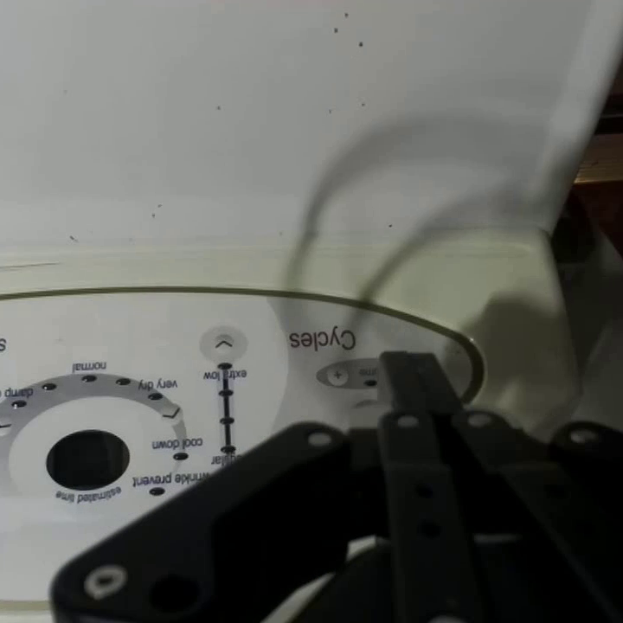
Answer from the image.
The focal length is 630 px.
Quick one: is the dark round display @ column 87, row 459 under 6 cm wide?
Yes
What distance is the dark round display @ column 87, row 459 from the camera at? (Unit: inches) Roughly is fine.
The camera is 11 in from the dark round display @ column 87, row 459.
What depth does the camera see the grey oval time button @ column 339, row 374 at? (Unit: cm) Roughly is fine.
It's about 29 cm away.
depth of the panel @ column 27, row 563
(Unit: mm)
Depth: 258 mm.
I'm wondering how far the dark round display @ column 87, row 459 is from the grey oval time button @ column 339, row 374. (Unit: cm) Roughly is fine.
roughly 12 cm
